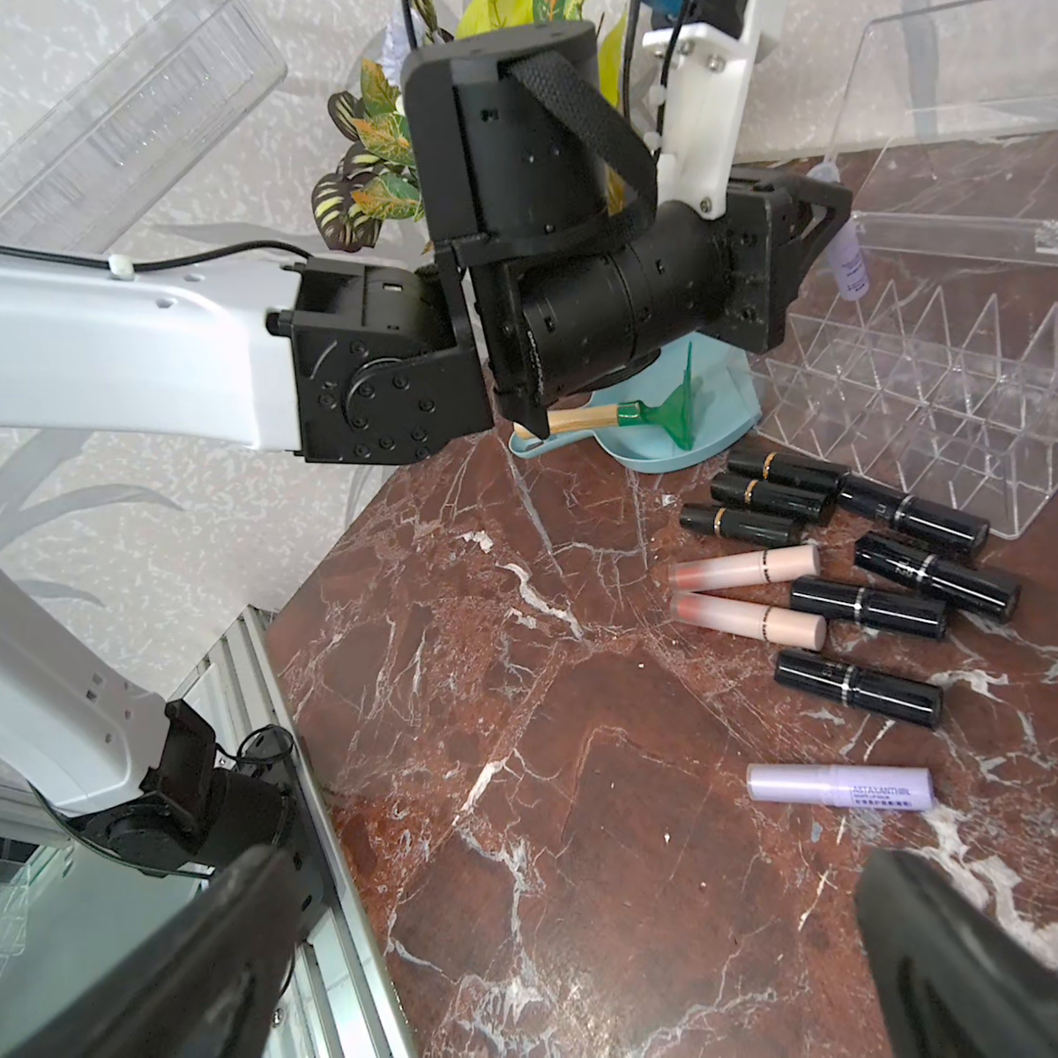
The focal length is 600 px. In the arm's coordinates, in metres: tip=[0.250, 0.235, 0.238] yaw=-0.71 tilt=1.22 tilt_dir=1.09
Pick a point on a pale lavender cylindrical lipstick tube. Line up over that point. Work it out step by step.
Pale lavender cylindrical lipstick tube: at (796, 784)
Where the gripper would land: (873, 992)
Offset right in the picture: about -0.011 m
Offset up in the picture: about 0.077 m
Picture right, in the arm's axes = (cos(yaw), sin(yaw)) = (cos(-0.71), sin(-0.71)) = (0.758, -0.652)
Picture up, in the arm's axes = (-sin(yaw), cos(yaw)) = (0.652, 0.758)
Move = offset right * picture right + offset up * picture up = -0.011 * (0.758, -0.652) + 0.077 * (0.652, 0.758) = (0.042, 0.066) m
Target = tip + move = (0.250, 0.235) + (0.042, 0.066) = (0.292, 0.301) m
Distance to move = sqrt(0.042^2 + 0.066^2) = 0.078 m
Lined up already (within 0.02 m)? 0.078 >= 0.02, so no
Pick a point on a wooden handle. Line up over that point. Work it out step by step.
Wooden handle: at (567, 424)
Where the gripper would land: (873, 992)
Offset right in the picture: about -0.125 m
Offset up in the picture: about 0.354 m
Picture right, in the arm's axes = (cos(yaw), sin(yaw)) = (cos(-0.71), sin(-0.71)) = (0.758, -0.652)
Picture up, in the arm's axes = (-sin(yaw), cos(yaw)) = (0.652, 0.758)
Move = offset right * picture right + offset up * picture up = -0.125 * (0.758, -0.652) + 0.354 * (0.652, 0.758) = (0.136, 0.350) m
Target = tip + move = (0.250, 0.235) + (0.136, 0.350) = (0.386, 0.585) m
Distance to move = sqrt(0.136^2 + 0.350^2) = 0.375 m
Lined up already (within 0.02 m)? 0.375 >= 0.02, so no
